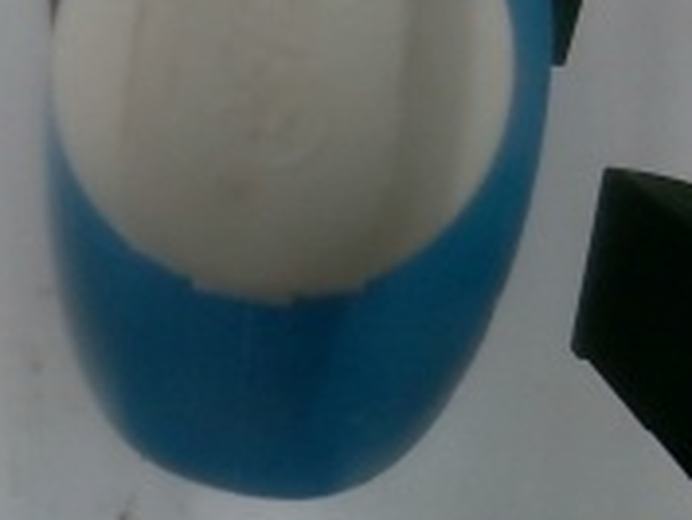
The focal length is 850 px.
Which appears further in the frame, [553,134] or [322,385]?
[553,134]

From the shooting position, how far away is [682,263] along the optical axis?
0.09 meters

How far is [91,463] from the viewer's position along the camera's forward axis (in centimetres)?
35.6

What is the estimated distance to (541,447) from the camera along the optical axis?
0.37m

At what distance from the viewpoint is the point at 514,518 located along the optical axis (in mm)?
372

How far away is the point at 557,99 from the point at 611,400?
0.395 ft

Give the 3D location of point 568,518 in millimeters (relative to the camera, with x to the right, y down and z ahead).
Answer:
(84, 101, 374)

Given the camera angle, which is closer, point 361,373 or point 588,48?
point 361,373

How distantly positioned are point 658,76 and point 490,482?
0.17m

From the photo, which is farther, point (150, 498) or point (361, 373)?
point (150, 498)

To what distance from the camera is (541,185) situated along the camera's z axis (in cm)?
35.5

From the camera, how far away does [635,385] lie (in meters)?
0.10

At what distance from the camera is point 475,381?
0.36 m

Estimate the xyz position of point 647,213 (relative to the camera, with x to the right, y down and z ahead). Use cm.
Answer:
(3.1, -0.5, 9.9)

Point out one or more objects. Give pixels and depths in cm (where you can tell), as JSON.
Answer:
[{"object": "blue shoulder", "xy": [287, 396], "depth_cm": 8.5}, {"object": "cap", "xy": [287, 44]}]

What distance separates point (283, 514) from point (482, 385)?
0.318ft

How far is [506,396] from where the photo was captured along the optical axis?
1.200ft
